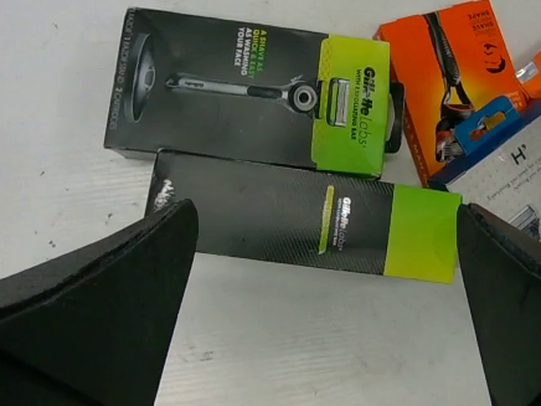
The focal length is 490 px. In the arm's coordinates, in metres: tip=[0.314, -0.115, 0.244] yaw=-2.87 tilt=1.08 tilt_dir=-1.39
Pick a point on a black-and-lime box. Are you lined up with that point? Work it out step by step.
Black-and-lime box: pixel (274, 214)
Where the gripper would land if it went straight down: (297, 226)
Gap right in the picture ~ -0.014 m
Gap up in the picture ~ 0.006 m
Picture right, in the arm's axes = (cos(yaw), sin(yaw)) = (cos(-2.87), sin(-2.87)) = (-0.963, -0.268)
Picture up, in the arm's axes = (-sin(yaw), cos(yaw)) = (0.268, -0.963)
Move = gap right * picture right + gap up * picture up = -0.014 * (-0.963, -0.268) + 0.006 * (0.268, -0.963) = (0.015, -0.002) m
Target = tip + move = (0.314, -0.115) + (0.015, -0.002) = (0.329, -0.117) m
Distance to move = sqrt(0.015**2 + (-0.002)**2) = 0.015 m
Lined up (within 0.02 m)? 0.015 < 0.02, so yes
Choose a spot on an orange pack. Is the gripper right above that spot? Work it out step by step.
Orange pack: pixel (451, 58)
Where the gripper would land if it went straight down: (297, 226)
Gap right in the picture ~ 0.121 m
Gap up in the picture ~ 0.136 m
Picture right, in the arm's axes = (cos(yaw), sin(yaw)) = (cos(-2.87), sin(-2.87)) = (-0.963, -0.268)
Picture up, in the arm's axes = (-sin(yaw), cos(yaw)) = (0.268, -0.963)
Move = gap right * picture right + gap up * picture up = 0.121 * (-0.963, -0.268) + 0.136 * (0.268, -0.963) = (-0.080, -0.163) m
Target = tip + move = (0.314, -0.115) + (-0.080, -0.163) = (0.234, -0.278) m
Distance to move = sqrt((-0.080)**2 + (-0.163)**2) = 0.182 m
Lined up (within 0.02 m)? 0.182 >= 0.02, so no
